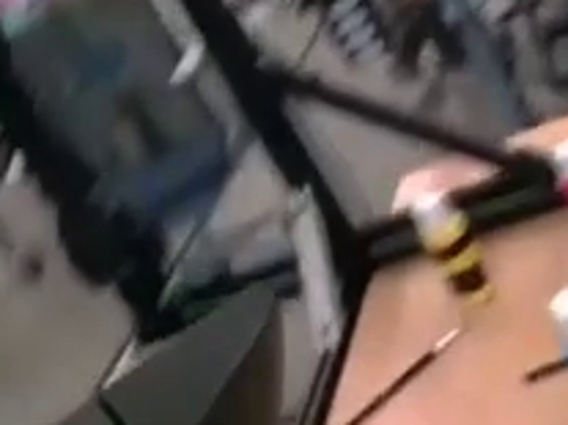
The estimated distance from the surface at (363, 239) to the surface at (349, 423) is 24.1 centimeters.
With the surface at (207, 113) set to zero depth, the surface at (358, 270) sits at -235.1 centimeters.
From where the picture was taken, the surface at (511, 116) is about 204.8 centimeters away.
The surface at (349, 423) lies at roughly 69.1 centimeters from the camera.
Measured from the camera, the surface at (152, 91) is 323.3 centimeters away.
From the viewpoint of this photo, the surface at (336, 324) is 80.8 centimeters away.
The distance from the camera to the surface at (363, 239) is 88.8 centimeters.
